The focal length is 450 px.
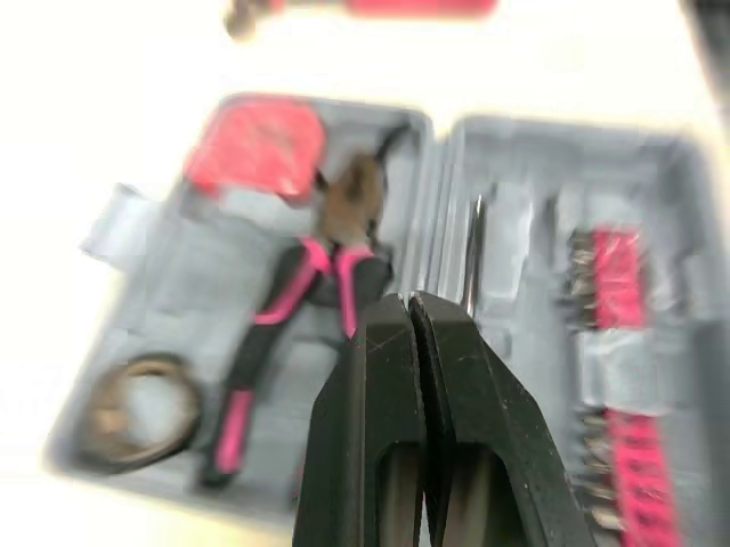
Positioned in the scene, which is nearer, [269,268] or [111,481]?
[111,481]

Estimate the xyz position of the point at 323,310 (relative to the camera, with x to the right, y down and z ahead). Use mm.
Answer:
(-21, 16, 190)

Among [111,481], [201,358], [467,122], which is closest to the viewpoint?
[111,481]

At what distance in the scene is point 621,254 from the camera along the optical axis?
0.633 ft

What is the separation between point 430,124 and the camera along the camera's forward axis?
0.233 metres

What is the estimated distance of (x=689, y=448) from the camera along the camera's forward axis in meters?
0.163

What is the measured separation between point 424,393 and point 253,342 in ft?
0.405

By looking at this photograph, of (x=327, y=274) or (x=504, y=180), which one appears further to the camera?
(x=504, y=180)

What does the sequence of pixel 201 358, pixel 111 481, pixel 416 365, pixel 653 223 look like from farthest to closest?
pixel 653 223 > pixel 201 358 > pixel 111 481 > pixel 416 365

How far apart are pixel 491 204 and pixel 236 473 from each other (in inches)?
6.12

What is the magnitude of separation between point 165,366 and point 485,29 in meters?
0.285

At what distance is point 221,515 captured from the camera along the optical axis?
0.152 m

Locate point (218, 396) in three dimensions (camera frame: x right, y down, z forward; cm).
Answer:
(-5.9, 4.7, 17.1)

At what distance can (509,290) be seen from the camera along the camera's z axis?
19.0 cm

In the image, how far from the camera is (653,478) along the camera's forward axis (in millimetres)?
150

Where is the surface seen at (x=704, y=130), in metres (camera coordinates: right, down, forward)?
(0.185, -0.080, 0.253)

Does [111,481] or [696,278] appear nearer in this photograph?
[111,481]

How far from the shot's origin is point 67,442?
0.527ft

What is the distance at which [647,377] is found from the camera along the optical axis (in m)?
0.167

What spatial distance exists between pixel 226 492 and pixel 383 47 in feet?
0.885

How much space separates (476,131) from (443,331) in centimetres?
18.3

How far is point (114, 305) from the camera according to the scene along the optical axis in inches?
7.34

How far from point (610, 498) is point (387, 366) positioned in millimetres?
128
